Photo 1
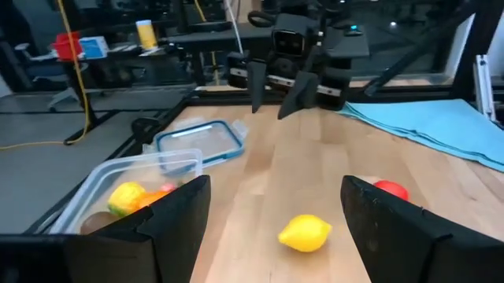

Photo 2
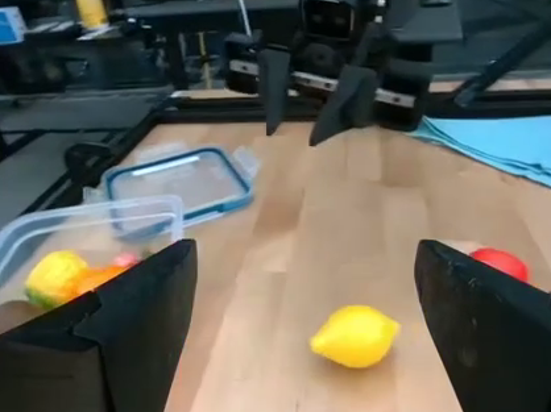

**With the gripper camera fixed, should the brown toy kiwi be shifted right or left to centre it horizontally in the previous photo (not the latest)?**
right

